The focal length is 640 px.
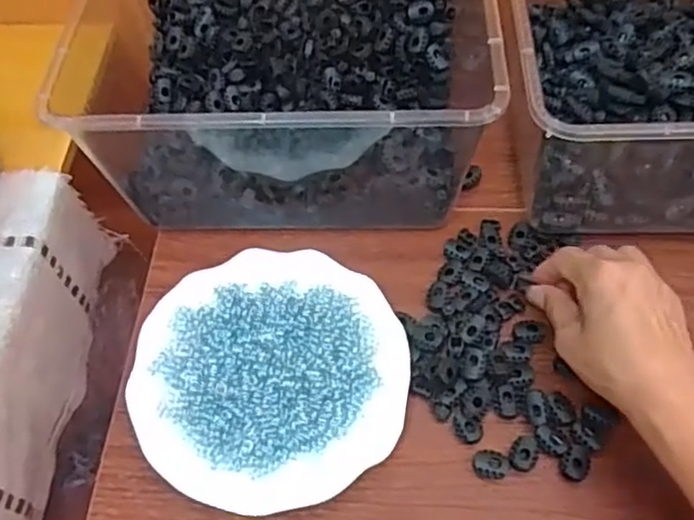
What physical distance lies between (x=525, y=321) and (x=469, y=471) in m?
0.113

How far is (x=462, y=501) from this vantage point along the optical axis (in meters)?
0.407

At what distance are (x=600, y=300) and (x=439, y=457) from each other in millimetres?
145

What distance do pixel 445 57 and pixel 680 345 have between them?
291 mm

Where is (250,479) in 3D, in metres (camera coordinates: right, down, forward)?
(-0.060, 0.137, 0.397)

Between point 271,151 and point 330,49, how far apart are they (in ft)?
0.328

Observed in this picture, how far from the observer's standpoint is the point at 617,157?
0.479 m

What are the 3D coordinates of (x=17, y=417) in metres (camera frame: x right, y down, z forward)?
(-0.271, 0.129, 0.521)

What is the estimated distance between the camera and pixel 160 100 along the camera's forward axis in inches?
21.14

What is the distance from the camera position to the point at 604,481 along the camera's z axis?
15.59 inches

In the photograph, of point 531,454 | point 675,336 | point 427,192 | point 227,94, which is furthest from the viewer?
point 227,94

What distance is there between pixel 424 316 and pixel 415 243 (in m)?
0.070

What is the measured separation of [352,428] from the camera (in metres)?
0.413

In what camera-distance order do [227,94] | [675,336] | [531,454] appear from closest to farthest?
[675,336], [531,454], [227,94]

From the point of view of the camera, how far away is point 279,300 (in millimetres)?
453

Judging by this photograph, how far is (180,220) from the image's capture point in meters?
0.508

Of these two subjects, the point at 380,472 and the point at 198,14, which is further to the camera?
the point at 198,14

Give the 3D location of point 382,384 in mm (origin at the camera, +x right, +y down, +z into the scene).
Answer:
(24, 82, 424)

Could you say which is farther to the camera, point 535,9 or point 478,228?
point 535,9

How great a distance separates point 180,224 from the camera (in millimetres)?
514

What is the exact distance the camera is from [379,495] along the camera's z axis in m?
0.415

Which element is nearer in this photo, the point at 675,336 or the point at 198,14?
the point at 675,336

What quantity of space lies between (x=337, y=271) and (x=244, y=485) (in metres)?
0.163
